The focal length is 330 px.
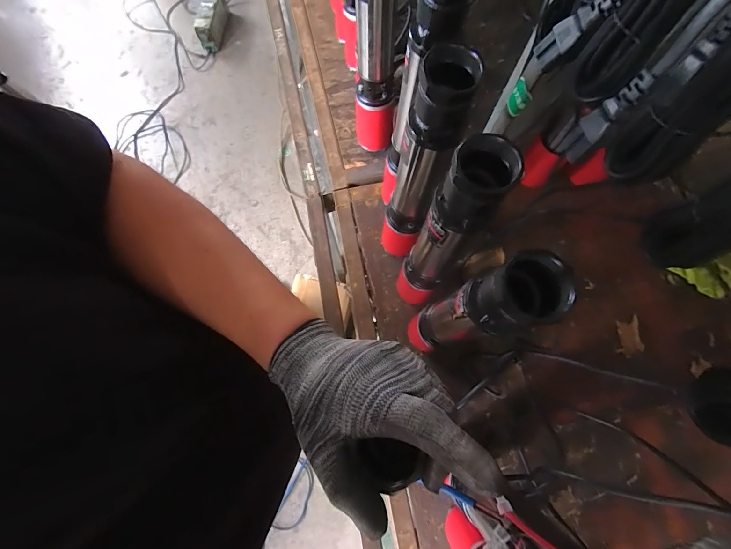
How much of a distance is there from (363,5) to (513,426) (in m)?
0.736

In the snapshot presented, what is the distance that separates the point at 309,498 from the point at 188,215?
4.446 feet

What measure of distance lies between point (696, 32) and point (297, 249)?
1423mm

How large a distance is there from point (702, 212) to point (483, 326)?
21.4 centimetres

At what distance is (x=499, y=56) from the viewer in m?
0.819

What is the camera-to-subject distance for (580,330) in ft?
2.159

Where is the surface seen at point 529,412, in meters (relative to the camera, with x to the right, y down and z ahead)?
(0.311, 0.262, 0.626)

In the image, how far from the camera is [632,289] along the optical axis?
0.687 m

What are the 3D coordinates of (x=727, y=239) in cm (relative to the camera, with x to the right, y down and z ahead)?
(30.7, -3.0, 27.9)

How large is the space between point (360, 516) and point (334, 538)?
139.4cm

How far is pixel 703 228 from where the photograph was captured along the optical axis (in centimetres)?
29.1

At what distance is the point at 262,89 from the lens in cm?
169.0

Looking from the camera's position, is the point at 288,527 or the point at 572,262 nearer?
the point at 572,262

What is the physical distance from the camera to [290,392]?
0.251m

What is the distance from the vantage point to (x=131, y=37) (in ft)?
5.819

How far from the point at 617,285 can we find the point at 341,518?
1.276 meters

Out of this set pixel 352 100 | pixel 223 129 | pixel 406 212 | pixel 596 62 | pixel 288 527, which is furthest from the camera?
pixel 223 129

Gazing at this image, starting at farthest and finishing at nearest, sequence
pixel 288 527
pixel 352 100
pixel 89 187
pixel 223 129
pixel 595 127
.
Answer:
pixel 223 129
pixel 288 527
pixel 352 100
pixel 89 187
pixel 595 127

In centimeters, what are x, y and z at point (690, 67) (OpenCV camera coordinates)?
(22.2, -14.1, 22.5)

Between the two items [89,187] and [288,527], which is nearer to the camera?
[89,187]

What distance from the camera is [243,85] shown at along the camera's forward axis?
1.730 meters

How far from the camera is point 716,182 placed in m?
0.282

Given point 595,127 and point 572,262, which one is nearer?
point 595,127
